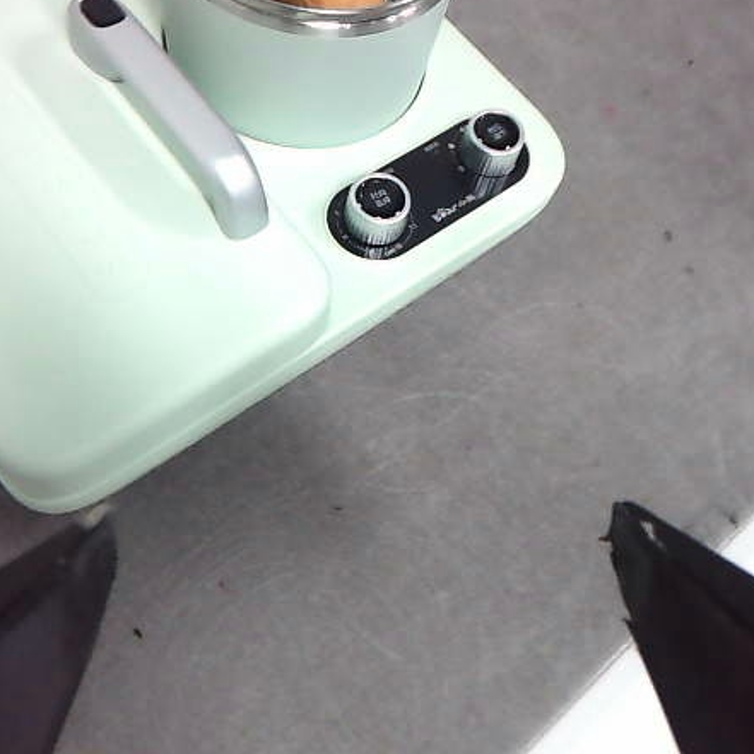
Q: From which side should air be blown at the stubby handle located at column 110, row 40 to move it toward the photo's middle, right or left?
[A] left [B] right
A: [A] left
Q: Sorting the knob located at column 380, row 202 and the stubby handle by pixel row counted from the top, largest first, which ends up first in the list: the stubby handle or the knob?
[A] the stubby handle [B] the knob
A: [B] the knob
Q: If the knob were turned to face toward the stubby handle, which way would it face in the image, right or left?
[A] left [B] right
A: [A] left
